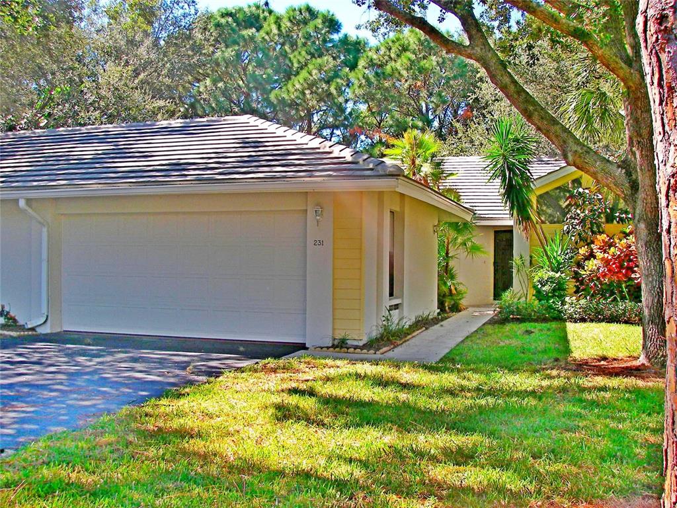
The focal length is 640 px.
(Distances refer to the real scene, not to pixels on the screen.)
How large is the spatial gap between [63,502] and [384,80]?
2584cm

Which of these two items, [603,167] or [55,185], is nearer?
[603,167]

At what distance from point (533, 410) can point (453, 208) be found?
778 cm

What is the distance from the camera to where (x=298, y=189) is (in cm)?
934

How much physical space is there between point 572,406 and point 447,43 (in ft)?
16.8

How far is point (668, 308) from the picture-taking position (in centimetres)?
276

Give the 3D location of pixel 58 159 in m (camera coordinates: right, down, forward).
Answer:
(-5.33, -1.81, 12.09)

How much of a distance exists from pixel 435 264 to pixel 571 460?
1029 cm

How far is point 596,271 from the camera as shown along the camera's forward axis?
13.6 meters

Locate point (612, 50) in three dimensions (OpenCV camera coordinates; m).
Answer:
(3.40, -2.52, 7.88)

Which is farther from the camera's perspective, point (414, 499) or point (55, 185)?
point (55, 185)

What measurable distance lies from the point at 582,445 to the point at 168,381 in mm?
4384

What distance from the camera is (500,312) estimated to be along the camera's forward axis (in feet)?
45.5

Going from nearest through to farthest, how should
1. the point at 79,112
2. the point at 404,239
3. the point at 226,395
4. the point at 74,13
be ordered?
the point at 226,395
the point at 404,239
the point at 74,13
the point at 79,112

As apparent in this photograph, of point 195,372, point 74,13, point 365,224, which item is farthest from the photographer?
point 74,13

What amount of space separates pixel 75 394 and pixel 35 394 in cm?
40

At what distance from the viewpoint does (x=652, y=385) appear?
6906 mm

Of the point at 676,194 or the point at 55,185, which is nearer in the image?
the point at 676,194

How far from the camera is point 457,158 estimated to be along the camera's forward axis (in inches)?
831

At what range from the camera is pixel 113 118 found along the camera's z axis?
2670cm

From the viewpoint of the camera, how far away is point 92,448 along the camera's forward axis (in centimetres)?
463

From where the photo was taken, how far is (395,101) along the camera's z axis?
1097 inches

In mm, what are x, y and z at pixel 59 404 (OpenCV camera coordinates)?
(-2650, 1430, 6039)
